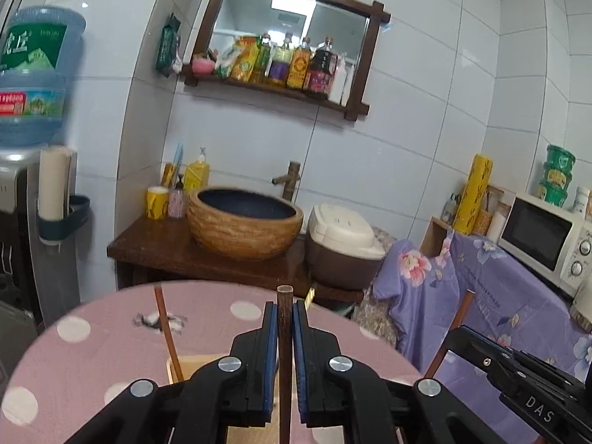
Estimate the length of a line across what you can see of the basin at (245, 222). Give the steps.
Actual span ~ 34.7 cm
Opposite edges: (185, 212), (296, 237)
Apparent span = sqrt((296 - 185)**2 + (237 - 212)**2) = 114 px
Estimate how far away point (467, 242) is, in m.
1.010
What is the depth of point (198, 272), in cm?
76.3
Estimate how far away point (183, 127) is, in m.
1.047
